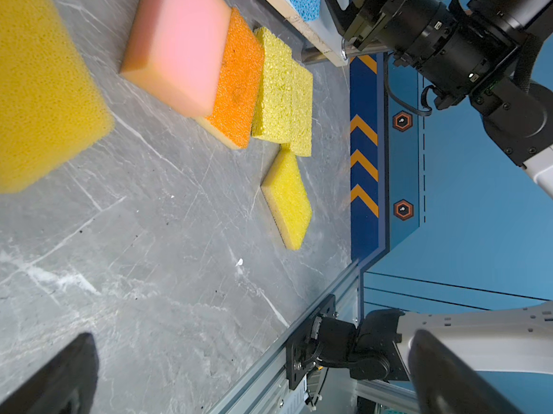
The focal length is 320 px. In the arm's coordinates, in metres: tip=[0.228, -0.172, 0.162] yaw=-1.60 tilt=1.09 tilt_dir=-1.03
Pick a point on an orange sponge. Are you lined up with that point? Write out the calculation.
Orange sponge: at (229, 120)
Going straight down, the gripper lands at: (10, 275)
Error right in the image ~ 0.169 m
Error up in the image ~ 0.101 m
Image right, in the arm's axes = (cos(yaw), sin(yaw)) = (cos(-1.60), sin(-1.60)) = (-0.029, -1.000)
Image up, in the arm's axes = (-sin(yaw), cos(yaw)) = (1.000, -0.029)
Move = error right * image right + error up * image up = 0.169 * (-0.029, -1.000) + 0.101 * (1.000, -0.029) = (0.096, -0.172) m
Target = tip + move = (0.228, -0.172) + (0.096, -0.172) = (0.324, -0.344) m
Length of the move = sqrt(0.096**2 + (-0.172)**2) = 0.197 m
Lined up (within 0.02 m)? 0.197 >= 0.02, so no
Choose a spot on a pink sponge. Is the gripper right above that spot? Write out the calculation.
Pink sponge: at (176, 45)
Going straight down, the gripper lands at: (10, 275)
Error right in the image ~ 0.087 m
Error up in the image ~ 0.140 m
Image right, in the arm's axes = (cos(yaw), sin(yaw)) = (cos(-1.60), sin(-1.60)) = (-0.029, -1.000)
Image up, in the arm's axes = (-sin(yaw), cos(yaw)) = (1.000, -0.029)
Move = error right * image right + error up * image up = 0.087 * (-0.029, -1.000) + 0.140 * (1.000, -0.029) = (0.137, -0.091) m
Target = tip + move = (0.228, -0.172) + (0.137, -0.091) = (0.365, -0.263) m
Length of the move = sqrt(0.137**2 + (-0.091)**2) = 0.164 m
Lined up (within 0.02 m)? 0.164 >= 0.02, so no
